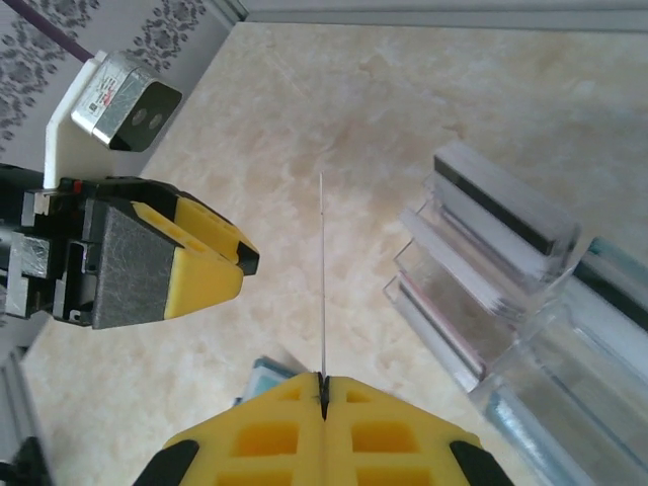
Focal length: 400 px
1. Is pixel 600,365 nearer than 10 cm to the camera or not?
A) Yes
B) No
B
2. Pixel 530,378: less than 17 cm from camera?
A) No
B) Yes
A
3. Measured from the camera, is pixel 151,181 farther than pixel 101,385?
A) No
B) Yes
A
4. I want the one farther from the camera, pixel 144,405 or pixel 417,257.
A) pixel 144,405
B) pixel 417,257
A
